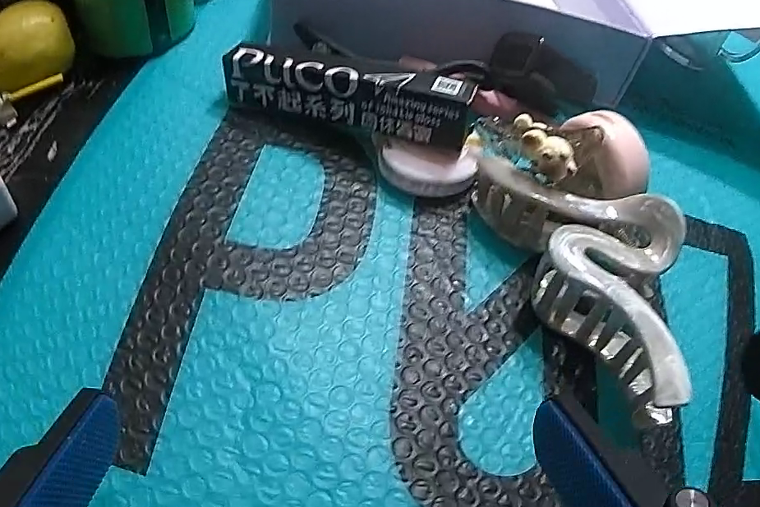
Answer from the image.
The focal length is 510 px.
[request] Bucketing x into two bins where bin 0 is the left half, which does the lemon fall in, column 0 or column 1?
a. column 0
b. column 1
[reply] a
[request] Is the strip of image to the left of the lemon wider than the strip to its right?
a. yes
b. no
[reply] b
